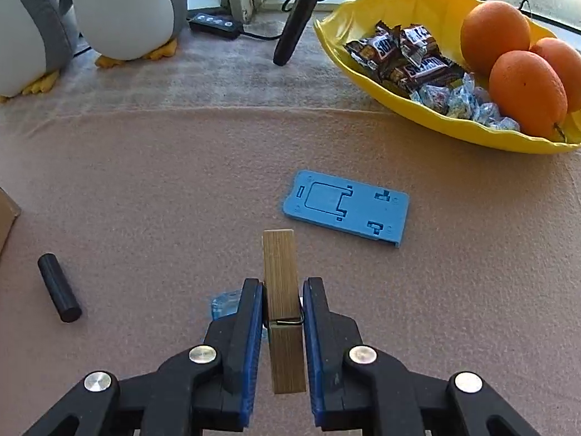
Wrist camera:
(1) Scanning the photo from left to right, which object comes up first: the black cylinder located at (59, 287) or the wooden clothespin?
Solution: the black cylinder
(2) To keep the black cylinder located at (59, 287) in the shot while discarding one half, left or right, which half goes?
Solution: right
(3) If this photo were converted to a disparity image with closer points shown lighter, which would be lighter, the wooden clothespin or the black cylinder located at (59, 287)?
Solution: the wooden clothespin
